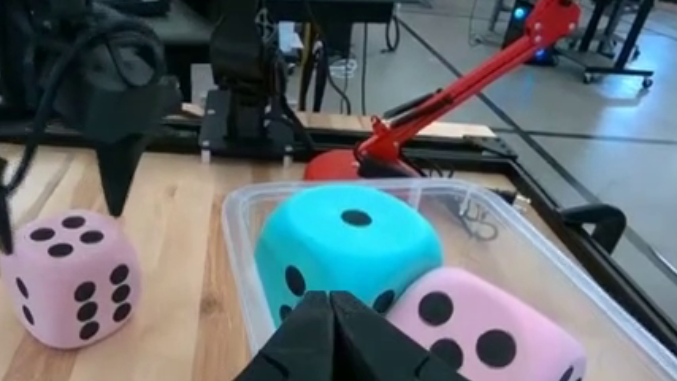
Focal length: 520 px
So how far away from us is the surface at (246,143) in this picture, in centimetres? Estimated at 67.2 centimetres.
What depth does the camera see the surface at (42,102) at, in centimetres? Close to 27.5 centimetres.
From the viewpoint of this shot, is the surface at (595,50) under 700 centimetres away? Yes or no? Yes
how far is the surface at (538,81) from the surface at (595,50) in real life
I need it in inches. I get 33.5 inches.
